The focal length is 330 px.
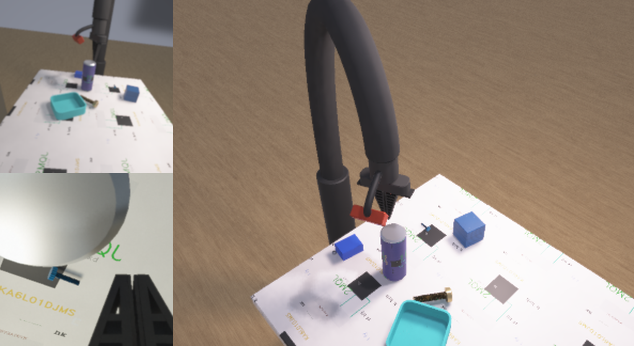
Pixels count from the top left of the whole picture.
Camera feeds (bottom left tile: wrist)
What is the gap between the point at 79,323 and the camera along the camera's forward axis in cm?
33.0

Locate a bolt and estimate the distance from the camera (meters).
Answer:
(61, 276), 0.280 meters

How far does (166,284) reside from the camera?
28.9 centimetres

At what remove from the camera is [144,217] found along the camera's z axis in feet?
0.806

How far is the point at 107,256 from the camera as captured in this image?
27.2 cm
